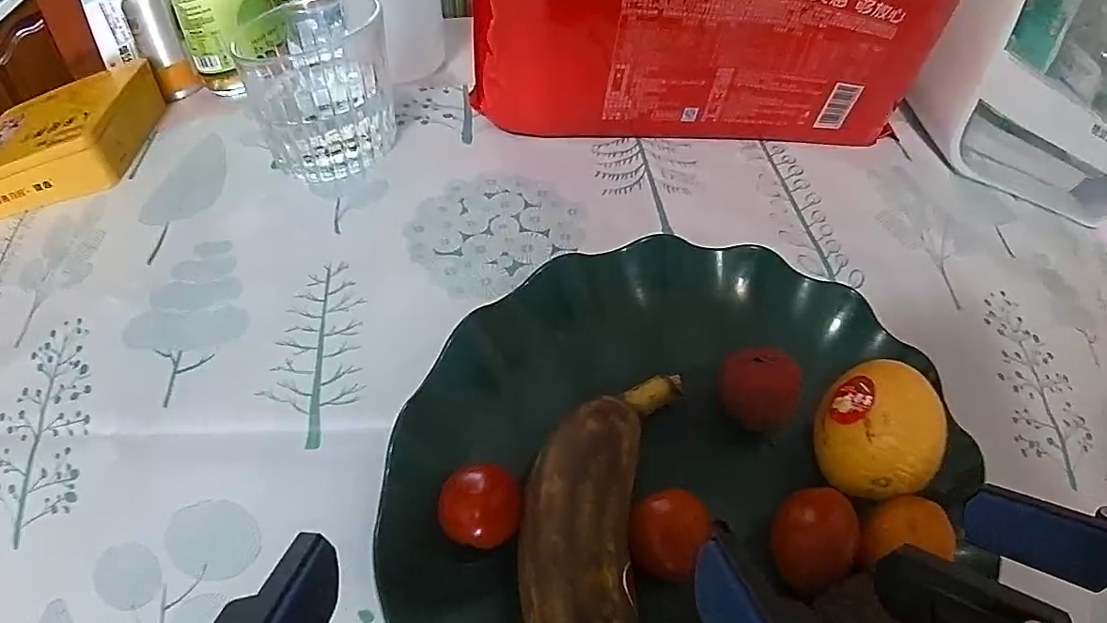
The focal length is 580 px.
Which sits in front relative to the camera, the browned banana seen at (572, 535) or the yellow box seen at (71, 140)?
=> the browned banana
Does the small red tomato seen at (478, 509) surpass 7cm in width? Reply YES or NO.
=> NO
